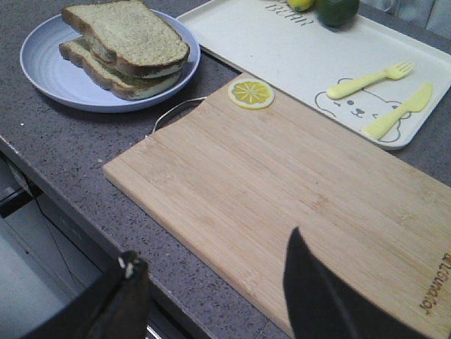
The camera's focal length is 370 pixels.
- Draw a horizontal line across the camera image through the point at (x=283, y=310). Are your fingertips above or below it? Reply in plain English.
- In the camera image, the fingertips are above the point at (x=283, y=310).
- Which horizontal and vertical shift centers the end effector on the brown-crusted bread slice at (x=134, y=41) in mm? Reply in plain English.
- 93 mm to the left and 61 mm up should do it.
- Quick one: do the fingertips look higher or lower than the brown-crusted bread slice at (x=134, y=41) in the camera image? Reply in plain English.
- The fingertips are lower in the camera image.
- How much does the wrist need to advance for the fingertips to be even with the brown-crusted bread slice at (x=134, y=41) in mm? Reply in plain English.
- 381 mm from the fingertips.
